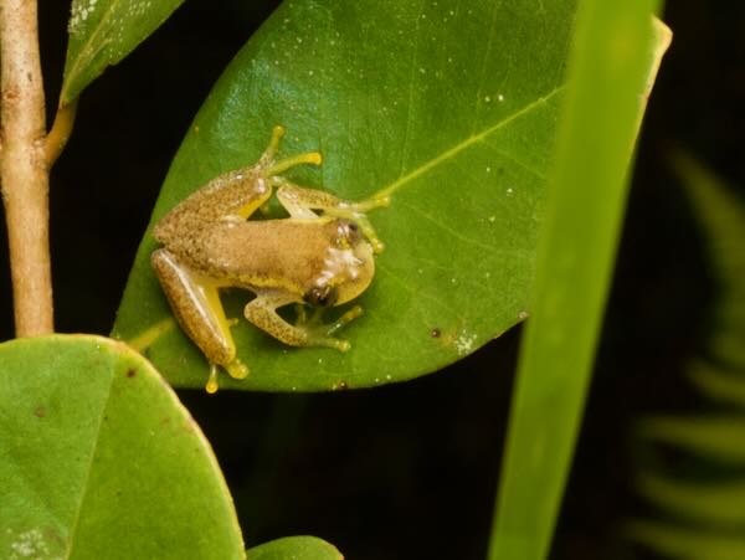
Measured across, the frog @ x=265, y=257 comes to 1.8 centimeters.
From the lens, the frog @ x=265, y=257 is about 19.6 centimeters away.
